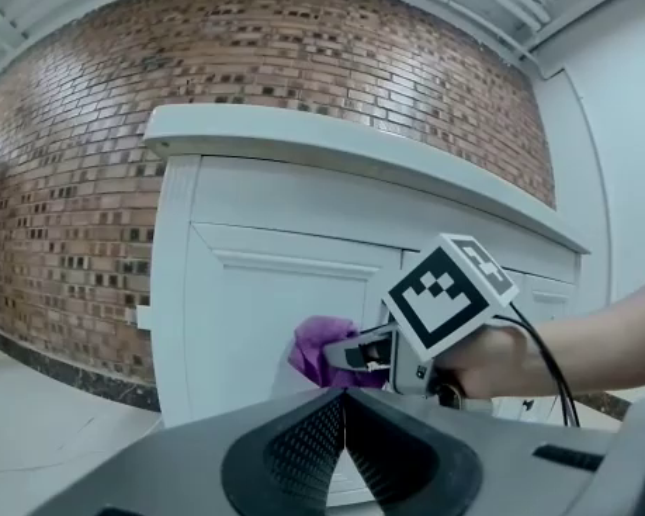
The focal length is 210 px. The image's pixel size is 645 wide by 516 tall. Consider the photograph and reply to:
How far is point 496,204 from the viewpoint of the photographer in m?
0.280

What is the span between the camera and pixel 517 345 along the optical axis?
108 millimetres

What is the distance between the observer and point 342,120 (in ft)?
0.787

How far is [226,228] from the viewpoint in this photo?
258mm

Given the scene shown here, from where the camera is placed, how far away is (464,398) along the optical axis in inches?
4.99

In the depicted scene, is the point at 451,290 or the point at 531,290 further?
the point at 531,290

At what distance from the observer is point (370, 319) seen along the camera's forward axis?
27.7 centimetres

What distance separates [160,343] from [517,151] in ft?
5.708

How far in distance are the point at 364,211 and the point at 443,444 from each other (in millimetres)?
268

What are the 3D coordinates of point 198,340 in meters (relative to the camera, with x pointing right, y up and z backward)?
(-0.163, -0.103, -0.245)

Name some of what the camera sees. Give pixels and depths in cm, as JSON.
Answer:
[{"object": "purple cloth", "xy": [318, 347], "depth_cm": 23.3}]

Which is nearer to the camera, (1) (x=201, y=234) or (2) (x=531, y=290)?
(1) (x=201, y=234)

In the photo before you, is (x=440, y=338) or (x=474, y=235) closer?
(x=440, y=338)

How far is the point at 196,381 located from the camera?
239 mm

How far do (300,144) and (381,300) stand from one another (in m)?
0.220

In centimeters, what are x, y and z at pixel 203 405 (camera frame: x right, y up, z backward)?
(-17.4, -20.0, -23.7)

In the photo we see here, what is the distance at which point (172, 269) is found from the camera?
0.245 m

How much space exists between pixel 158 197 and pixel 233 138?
2.186 feet
